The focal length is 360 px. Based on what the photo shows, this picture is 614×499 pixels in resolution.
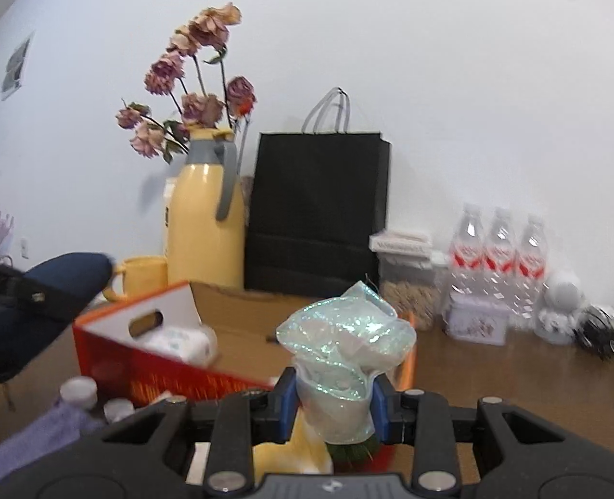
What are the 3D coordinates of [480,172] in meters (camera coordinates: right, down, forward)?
(0.331, -0.156, 0.626)

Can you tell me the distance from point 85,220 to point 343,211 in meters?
0.954

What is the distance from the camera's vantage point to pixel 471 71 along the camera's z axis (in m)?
0.606

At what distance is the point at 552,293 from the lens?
537mm

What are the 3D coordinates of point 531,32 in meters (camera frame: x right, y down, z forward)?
(0.452, -0.477, 0.539)

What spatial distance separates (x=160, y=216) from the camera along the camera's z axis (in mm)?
933

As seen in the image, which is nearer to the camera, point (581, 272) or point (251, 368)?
point (251, 368)

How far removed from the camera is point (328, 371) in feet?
0.383

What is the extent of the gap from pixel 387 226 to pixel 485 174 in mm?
226

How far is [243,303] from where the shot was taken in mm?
495

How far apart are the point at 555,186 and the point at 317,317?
0.665 meters

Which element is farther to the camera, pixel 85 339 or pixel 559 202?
pixel 559 202

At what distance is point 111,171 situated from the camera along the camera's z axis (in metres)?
1.005

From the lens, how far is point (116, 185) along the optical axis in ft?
3.279

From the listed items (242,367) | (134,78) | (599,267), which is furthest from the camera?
(134,78)

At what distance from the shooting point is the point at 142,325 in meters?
0.408

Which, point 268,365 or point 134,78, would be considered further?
point 134,78

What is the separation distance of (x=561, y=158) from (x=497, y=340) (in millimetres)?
385

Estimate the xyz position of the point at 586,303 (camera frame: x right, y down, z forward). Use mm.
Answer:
(548, 91, 542)

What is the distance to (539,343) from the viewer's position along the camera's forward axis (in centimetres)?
51.8

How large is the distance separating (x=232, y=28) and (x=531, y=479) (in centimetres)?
100.9

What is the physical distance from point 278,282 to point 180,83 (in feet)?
2.060

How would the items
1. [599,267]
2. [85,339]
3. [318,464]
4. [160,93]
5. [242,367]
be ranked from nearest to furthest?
1. [318,464]
2. [85,339]
3. [242,367]
4. [599,267]
5. [160,93]
